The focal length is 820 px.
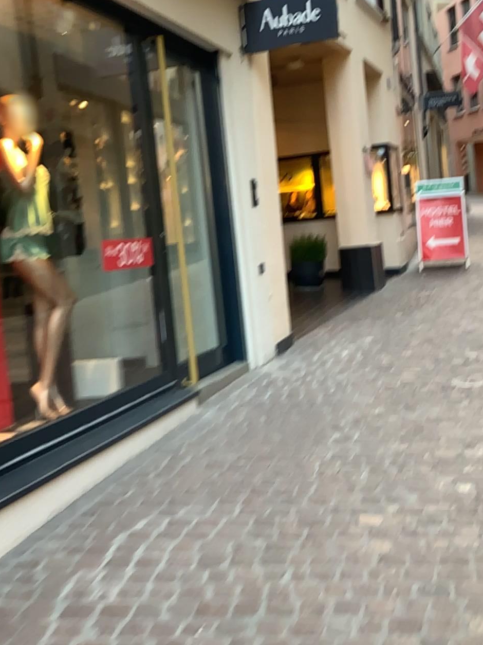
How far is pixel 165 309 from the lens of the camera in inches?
196

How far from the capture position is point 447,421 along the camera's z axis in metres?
4.31

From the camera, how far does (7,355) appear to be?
4.49m

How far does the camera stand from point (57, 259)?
15.0 feet

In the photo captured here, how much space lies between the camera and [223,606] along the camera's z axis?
2.66 metres

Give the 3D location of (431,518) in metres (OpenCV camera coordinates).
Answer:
(0.72, 0.74, 3.17)

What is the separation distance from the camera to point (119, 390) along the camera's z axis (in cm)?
473

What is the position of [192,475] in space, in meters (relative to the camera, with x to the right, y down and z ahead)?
(-0.22, 0.69, 3.83)

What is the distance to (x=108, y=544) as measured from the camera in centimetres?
317

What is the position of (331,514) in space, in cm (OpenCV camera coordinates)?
(35, 75, 329)

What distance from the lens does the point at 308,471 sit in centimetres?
378

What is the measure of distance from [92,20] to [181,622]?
10.7 feet

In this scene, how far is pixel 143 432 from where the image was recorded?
14.7 feet
